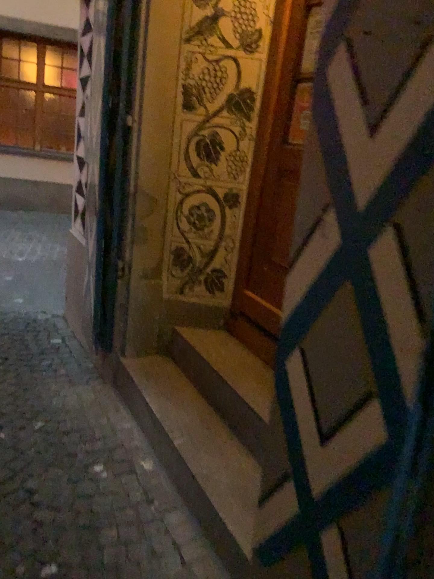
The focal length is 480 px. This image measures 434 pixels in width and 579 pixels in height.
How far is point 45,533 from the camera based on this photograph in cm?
170

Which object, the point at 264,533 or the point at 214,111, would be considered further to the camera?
the point at 214,111

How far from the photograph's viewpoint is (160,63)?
7.74 ft

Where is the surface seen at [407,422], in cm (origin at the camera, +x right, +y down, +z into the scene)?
(33, 24, 83)

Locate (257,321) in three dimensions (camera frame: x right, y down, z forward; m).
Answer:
(0.21, 0.20, 2.47)

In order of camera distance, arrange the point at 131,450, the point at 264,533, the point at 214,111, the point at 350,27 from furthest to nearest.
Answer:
the point at 214,111 > the point at 131,450 > the point at 264,533 > the point at 350,27

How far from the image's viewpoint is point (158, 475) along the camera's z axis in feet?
6.64

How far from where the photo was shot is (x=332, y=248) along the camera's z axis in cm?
94

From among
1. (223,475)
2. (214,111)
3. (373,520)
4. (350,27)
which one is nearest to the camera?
(350,27)

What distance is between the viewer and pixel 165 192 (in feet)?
8.33

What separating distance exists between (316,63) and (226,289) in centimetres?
182

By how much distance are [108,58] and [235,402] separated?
71.6 inches

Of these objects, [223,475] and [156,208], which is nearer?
[223,475]

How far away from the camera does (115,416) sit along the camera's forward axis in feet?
8.02

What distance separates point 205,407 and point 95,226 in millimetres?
1143

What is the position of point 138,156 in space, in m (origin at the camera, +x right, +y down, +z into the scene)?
(-0.40, -0.65, 2.45)

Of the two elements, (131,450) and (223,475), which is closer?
(223,475)

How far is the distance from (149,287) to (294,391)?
1748mm

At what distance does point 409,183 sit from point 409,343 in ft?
0.87

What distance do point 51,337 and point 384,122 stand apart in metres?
3.12

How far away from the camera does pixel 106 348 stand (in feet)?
8.78

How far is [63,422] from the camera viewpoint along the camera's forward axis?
2377 millimetres

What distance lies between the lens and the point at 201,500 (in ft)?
5.89
